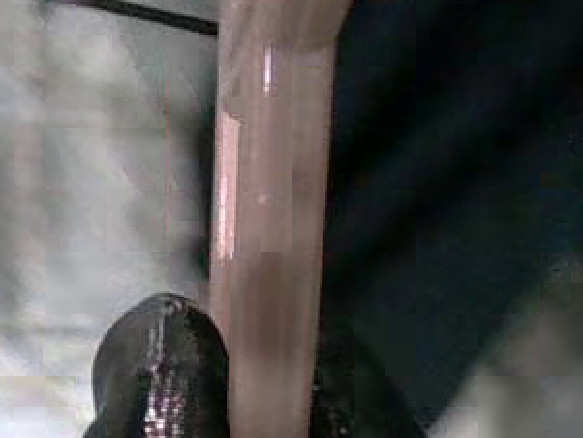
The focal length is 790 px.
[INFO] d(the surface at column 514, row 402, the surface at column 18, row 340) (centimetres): 52
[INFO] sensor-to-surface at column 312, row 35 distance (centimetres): 6
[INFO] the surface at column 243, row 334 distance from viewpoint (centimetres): 7
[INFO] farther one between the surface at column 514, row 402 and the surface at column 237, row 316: surface at column 514, row 402
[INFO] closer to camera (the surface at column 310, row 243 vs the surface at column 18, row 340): surface at column 310, row 243
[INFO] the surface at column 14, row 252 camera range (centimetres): 79
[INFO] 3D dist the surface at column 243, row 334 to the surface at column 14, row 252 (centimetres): 78
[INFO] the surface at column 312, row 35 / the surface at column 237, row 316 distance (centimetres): 2
